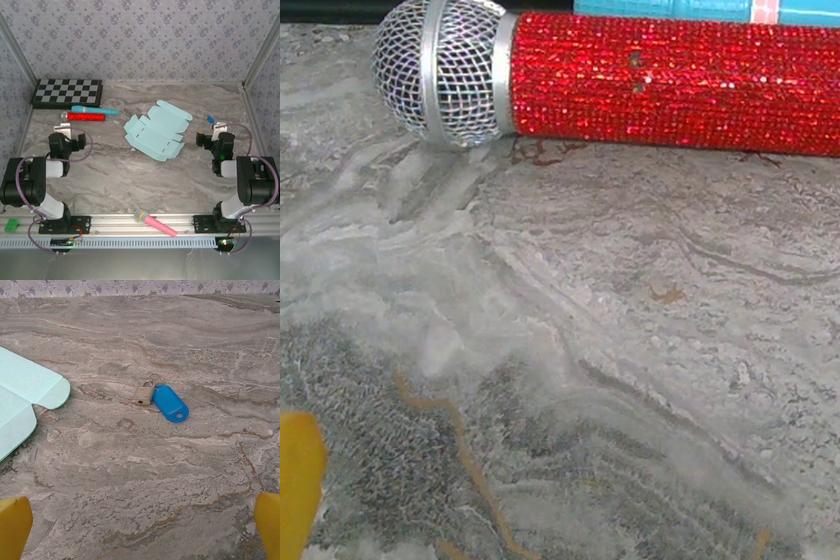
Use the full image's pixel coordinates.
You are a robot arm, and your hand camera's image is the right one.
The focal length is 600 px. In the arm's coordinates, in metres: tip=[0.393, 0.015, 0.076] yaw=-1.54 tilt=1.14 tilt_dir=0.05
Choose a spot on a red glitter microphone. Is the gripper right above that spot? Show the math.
Red glitter microphone: pixel (758, 86)
Going straight down, the gripper lands at: (626, 536)
Gap right in the picture ≈ 0.041 m
Gap up in the picture ≈ 0.114 m
Picture right, in the arm's axes = (cos(yaw), sin(yaw)) = (cos(-1.54), sin(-1.54)) = (0.031, -1.000)
Picture up, in the arm's axes = (-sin(yaw), cos(yaw)) = (1.000, 0.031)
Move = gap right × picture right + gap up × picture up = 0.041 × (0.031, -1.000) + 0.114 × (1.000, 0.031) = (0.115, -0.037) m
Goal = tip + move = (0.393, 0.015) + (0.115, -0.037) = (0.508, -0.022) m
Length of the move = √(0.115² + (-0.037)²) = 0.121 m
Lined up (within 0.02 m)? 0.121 ≥ 0.02, so no
